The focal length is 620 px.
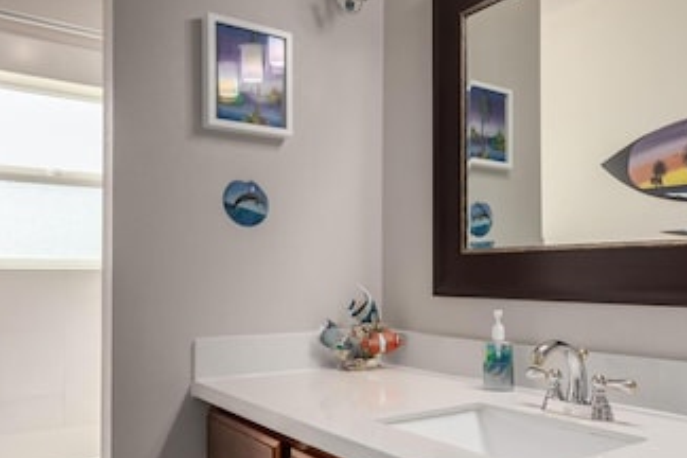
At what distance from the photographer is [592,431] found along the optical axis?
106cm

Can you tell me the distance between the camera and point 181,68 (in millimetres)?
1774

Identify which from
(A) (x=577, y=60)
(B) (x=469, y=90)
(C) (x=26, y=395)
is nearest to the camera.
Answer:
(A) (x=577, y=60)

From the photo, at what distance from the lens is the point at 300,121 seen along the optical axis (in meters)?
1.93

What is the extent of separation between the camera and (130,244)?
1677 mm

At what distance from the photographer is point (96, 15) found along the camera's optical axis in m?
3.51

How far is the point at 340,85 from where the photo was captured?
2006mm

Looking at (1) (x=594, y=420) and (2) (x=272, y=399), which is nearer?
(1) (x=594, y=420)

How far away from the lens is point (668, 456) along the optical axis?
0.86 meters

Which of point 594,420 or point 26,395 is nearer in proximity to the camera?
point 594,420

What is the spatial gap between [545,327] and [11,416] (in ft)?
9.08

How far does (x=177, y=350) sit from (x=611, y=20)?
1.35 metres

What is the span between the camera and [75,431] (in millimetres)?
3257

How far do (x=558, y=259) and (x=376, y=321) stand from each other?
2.31ft

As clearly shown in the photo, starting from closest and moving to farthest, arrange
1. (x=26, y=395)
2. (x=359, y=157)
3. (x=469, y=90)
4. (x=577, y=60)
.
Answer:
(x=577, y=60) → (x=469, y=90) → (x=359, y=157) → (x=26, y=395)

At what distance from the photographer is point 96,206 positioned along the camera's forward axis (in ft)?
11.6

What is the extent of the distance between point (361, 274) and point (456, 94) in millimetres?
647

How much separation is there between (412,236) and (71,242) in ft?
7.38

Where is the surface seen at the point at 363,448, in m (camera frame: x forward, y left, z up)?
(1.01, -0.04, -0.36)

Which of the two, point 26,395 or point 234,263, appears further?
point 26,395

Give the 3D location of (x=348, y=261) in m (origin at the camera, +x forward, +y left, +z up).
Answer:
(1.98, -0.03, -0.11)

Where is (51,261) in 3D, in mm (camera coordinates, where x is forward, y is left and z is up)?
(3334, 1440, -175)

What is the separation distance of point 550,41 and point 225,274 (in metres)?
1.06
